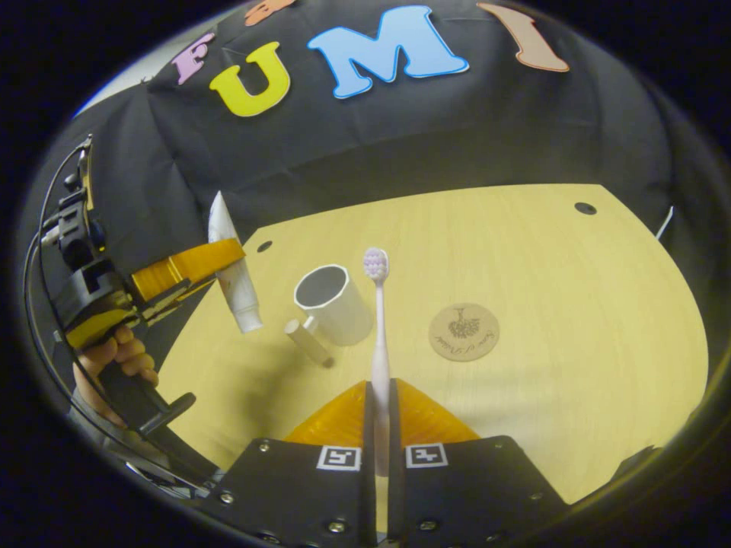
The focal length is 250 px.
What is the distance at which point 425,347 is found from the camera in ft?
0.89

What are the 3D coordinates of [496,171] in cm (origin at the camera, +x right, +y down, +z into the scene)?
(32.1, -29.5, 50.1)

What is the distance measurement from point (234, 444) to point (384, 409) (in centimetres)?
27.5

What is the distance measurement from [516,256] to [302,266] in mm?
407

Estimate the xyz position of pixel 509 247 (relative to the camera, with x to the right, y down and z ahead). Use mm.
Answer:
(242, -52, 360)

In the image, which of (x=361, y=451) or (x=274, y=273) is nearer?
(x=361, y=451)

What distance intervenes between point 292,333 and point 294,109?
684 millimetres

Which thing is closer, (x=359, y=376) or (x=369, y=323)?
(x=359, y=376)

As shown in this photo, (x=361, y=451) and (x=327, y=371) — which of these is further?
(x=327, y=371)

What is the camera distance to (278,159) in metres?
0.66

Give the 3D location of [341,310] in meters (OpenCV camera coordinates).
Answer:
(-0.026, 0.045, 0.260)

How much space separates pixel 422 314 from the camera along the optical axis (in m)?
0.31

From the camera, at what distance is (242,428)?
236 millimetres

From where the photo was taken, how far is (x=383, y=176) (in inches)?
24.75

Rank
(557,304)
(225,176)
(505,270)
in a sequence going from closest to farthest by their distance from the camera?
(557,304) < (505,270) < (225,176)

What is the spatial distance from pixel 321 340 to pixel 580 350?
1.109 feet

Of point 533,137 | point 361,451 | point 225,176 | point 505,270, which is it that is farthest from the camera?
point 225,176

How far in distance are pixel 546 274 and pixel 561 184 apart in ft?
1.34

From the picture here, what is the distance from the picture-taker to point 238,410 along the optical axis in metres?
0.26

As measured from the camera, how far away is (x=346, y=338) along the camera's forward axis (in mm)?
293

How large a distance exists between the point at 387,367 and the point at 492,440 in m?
0.08

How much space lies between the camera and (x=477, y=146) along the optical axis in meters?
0.47

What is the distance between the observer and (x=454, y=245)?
407 millimetres
